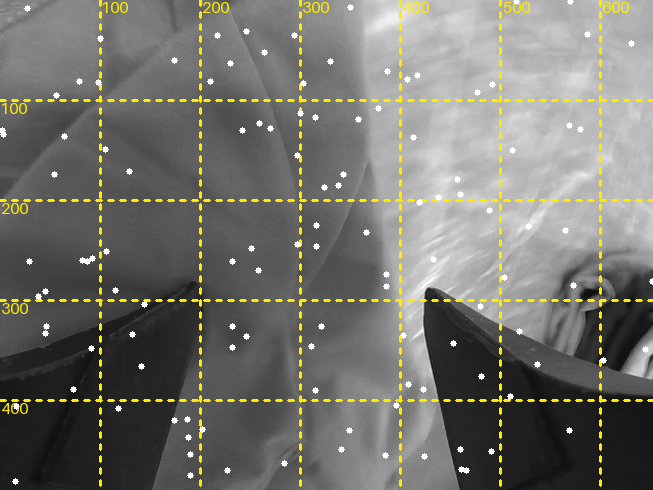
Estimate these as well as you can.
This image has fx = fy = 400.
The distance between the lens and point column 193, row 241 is 5.5 inches.
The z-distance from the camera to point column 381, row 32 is 6.9 inches.
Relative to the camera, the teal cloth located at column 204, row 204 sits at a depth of 5.4 inches.
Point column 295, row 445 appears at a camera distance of 7.5 inches.
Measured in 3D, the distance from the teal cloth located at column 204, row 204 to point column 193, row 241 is 0.5 inches.
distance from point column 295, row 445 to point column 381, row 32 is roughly 7.7 inches
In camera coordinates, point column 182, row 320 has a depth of 5.2 inches.
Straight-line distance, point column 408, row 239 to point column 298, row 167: 3.7 inches.
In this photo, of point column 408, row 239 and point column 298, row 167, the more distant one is point column 408, row 239.
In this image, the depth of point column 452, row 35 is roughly 8.0 inches.
